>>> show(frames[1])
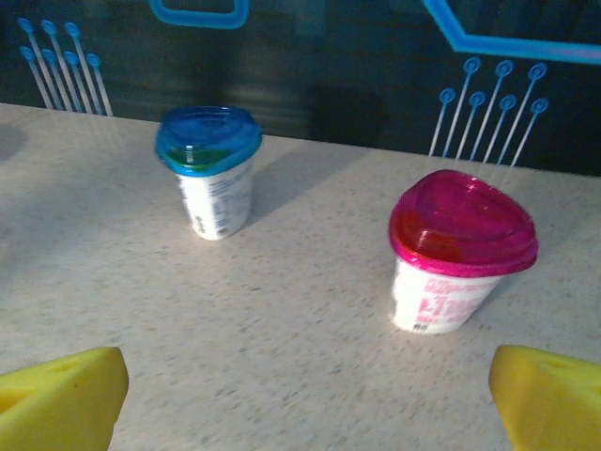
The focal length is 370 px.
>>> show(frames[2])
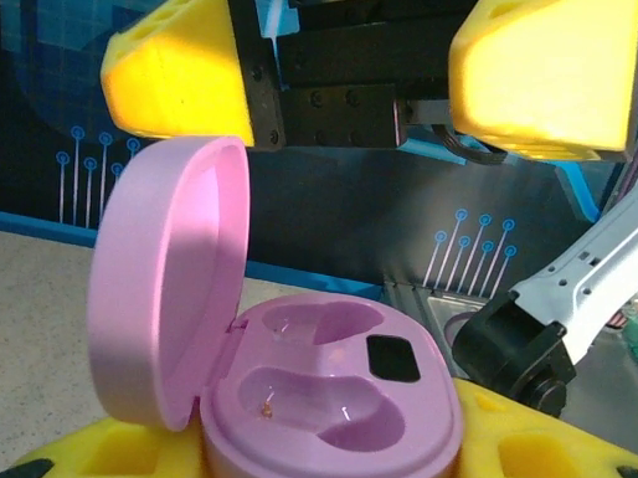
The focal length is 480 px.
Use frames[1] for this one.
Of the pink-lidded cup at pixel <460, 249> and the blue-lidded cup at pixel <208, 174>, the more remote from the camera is the blue-lidded cup.
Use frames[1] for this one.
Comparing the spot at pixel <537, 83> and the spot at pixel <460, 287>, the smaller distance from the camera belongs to the spot at pixel <460, 287>.
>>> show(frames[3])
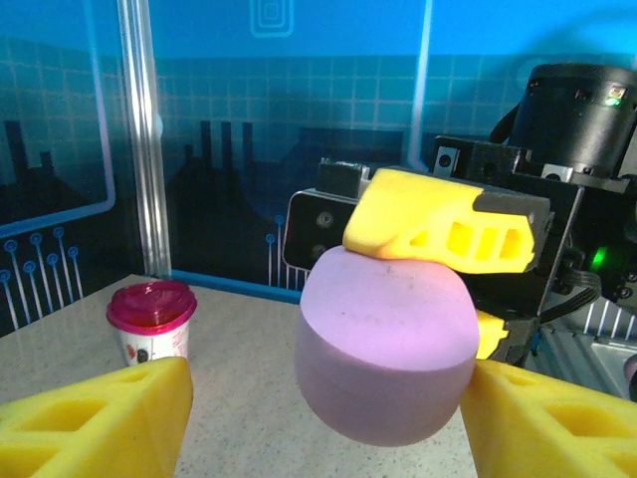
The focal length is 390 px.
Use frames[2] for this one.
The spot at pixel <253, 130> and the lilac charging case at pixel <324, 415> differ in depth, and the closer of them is the lilac charging case at pixel <324, 415>.
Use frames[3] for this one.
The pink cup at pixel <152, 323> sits 0.401 meters from the camera.
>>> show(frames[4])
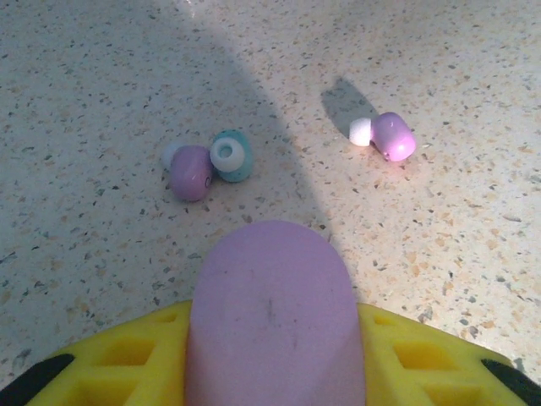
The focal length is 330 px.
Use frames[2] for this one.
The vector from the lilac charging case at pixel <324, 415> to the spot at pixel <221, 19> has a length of 0.139 meters.
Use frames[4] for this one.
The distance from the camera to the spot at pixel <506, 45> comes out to 0.189 meters.
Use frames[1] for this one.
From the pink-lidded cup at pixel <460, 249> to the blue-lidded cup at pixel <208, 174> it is 0.202 meters.
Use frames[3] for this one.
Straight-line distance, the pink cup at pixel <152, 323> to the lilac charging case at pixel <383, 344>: 0.379 meters.
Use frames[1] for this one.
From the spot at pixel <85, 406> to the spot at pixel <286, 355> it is 0.218 meters.
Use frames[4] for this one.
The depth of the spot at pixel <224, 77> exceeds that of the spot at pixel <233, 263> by 0.084 meters.
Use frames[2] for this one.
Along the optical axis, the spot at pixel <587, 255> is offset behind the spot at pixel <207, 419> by 0.318 meters.
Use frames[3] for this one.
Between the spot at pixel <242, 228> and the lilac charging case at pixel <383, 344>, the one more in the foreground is the lilac charging case at pixel <383, 344>.
